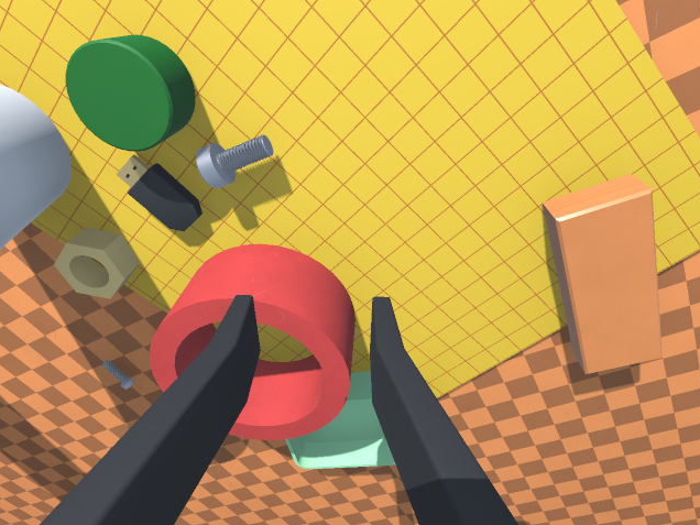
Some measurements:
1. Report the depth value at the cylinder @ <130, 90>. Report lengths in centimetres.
15.9 centimetres.
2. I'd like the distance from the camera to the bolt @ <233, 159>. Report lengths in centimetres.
18.4 centimetres.
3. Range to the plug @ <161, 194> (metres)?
0.201 metres.
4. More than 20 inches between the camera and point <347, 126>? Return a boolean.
False
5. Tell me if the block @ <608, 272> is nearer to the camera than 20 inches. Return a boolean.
True
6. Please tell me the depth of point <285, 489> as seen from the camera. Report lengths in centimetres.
35.5 centimetres.
